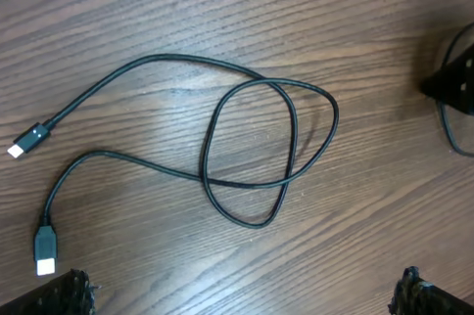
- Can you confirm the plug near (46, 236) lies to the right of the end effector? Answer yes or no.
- no
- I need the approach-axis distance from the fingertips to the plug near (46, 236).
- Around 13.2cm to go.
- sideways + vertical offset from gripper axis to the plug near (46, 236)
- Move 15.8cm to the left and 8.0cm down.
